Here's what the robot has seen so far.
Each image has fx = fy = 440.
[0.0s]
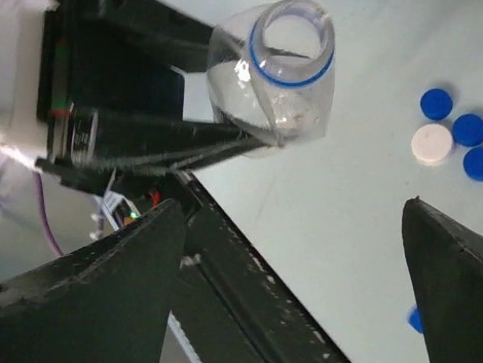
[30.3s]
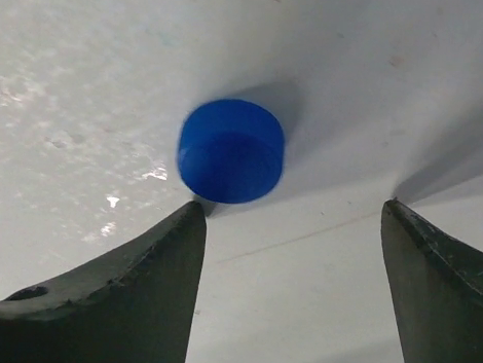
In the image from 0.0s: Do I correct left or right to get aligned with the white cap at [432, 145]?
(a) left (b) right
b
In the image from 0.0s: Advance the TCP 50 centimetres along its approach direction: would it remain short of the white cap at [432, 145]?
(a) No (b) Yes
a
